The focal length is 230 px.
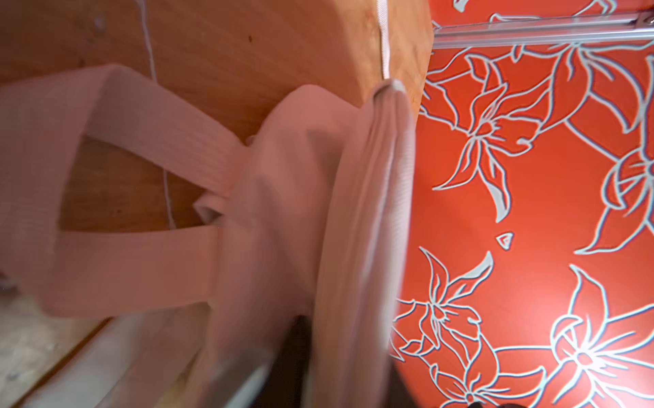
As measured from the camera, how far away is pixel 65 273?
7.4cm

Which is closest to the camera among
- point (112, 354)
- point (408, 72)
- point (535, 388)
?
point (112, 354)

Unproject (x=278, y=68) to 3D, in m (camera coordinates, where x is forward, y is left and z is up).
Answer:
(0.141, 0.032, 0.074)

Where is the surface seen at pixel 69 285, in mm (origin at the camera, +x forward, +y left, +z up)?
(74, 84, -27)

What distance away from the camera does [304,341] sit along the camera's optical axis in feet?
0.265

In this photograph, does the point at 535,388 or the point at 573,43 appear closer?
the point at 573,43

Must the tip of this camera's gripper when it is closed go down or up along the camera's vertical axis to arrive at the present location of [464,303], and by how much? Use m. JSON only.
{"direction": "down", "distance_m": 0.220}

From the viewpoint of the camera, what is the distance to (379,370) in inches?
2.35

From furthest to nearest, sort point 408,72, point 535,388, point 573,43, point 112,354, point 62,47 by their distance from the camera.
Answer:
point 535,388 → point 573,43 → point 408,72 → point 112,354 → point 62,47

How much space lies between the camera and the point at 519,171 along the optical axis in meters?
0.544

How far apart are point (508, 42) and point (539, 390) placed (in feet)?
2.583

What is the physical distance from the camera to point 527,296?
0.557 m

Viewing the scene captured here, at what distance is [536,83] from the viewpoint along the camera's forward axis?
51.6cm

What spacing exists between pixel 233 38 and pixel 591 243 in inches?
29.21

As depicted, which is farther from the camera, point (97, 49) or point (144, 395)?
point (144, 395)

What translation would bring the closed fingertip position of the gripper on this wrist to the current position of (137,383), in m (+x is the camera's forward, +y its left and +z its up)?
(0.007, 0.086, -0.027)

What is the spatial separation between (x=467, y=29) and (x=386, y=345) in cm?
70.3

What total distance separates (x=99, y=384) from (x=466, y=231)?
68.5 centimetres

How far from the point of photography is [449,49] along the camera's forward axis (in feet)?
1.931

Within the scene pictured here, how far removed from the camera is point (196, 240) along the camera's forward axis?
10.0 centimetres

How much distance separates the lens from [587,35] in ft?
1.523

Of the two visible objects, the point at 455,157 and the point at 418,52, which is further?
the point at 455,157

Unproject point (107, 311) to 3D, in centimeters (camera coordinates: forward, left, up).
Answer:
(8.0, 7.9, -3.8)

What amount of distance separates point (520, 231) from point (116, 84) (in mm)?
719

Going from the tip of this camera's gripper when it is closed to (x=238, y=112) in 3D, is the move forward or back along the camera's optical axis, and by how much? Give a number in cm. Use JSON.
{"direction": "forward", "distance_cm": 2.8}

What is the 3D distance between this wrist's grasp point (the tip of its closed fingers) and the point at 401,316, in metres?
0.719
